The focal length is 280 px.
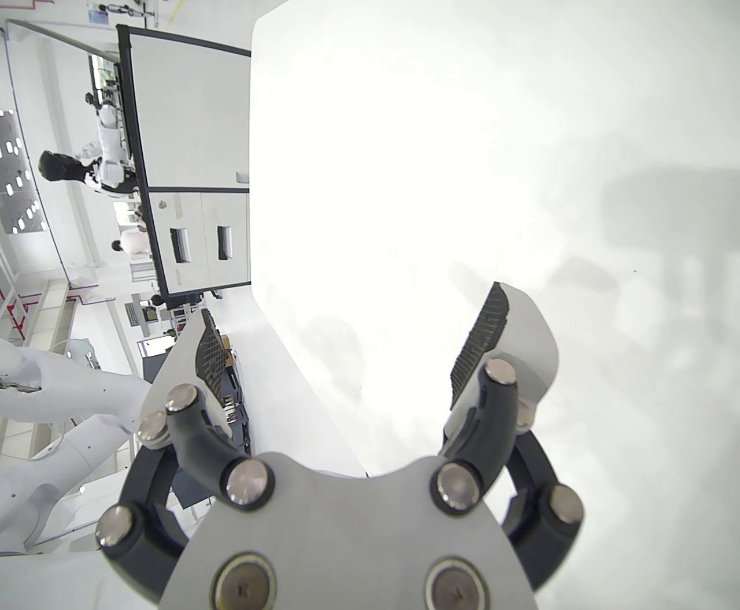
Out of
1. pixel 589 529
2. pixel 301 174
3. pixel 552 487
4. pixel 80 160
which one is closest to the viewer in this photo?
pixel 552 487

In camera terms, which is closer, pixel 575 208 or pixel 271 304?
pixel 575 208

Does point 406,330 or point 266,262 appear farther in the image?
point 266,262

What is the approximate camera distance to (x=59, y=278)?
517.0 centimetres

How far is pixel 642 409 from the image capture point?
0.139m

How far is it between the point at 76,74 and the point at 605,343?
24.531ft

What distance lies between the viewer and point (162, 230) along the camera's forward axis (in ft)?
2.652

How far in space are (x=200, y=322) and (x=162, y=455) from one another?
5.4 cm

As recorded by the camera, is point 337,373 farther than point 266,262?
No

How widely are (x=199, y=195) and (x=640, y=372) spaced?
0.976m

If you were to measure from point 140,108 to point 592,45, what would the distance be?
0.876m

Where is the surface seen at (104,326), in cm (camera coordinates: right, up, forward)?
(-530.8, -72.7, 555.1)

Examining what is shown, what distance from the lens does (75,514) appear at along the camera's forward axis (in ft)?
11.664

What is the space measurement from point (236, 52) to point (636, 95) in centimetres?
84.5

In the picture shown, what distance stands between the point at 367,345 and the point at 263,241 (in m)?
0.367

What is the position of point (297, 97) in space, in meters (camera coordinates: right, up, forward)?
(-0.088, 0.276, 0.384)

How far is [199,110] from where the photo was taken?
0.693 metres

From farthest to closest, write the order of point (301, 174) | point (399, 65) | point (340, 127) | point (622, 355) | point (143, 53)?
point (143, 53)
point (301, 174)
point (340, 127)
point (399, 65)
point (622, 355)

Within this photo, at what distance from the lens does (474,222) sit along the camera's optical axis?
0.206m

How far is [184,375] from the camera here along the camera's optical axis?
0.086m

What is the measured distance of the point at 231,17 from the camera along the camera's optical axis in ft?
8.572

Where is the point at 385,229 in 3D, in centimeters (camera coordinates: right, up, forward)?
(2.6, 6.5, 28.7)

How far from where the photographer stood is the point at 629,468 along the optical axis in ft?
0.478
